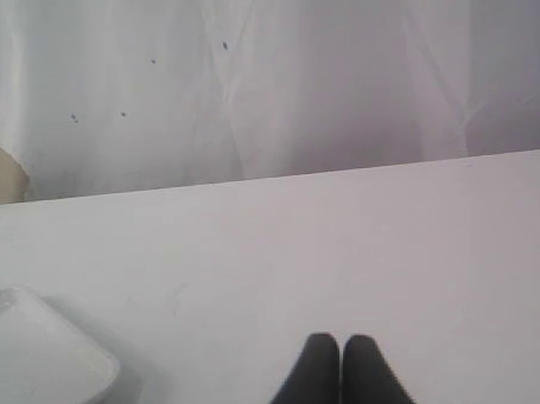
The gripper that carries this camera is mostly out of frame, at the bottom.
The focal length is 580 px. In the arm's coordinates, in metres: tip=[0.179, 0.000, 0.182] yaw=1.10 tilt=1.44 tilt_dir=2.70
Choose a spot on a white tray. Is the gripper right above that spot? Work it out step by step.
White tray: at (13, 371)
Where the gripper would land: below the picture
Gap right in the picture: about -0.279 m
Gap up in the picture: about 0.269 m
Picture right, in the arm's axes = (cos(yaw), sin(yaw)) = (cos(1.10), sin(1.10)) = (0.454, 0.891)
Picture up, in the arm's axes = (-sin(yaw), cos(yaw)) = (-0.891, 0.454)
Move = gap right * picture right + gap up * picture up = -0.279 * (0.454, 0.891) + 0.269 * (-0.891, 0.454) = (-0.366, -0.126) m
Goal = tip + move = (0.179, 0.000) + (-0.366, -0.126) = (-0.187, -0.126) m
Length of the move = sqrt((-0.366)^2 + (-0.126)^2) = 0.387 m
Lined up (within 0.02 m)? 0.387 >= 0.02, so no
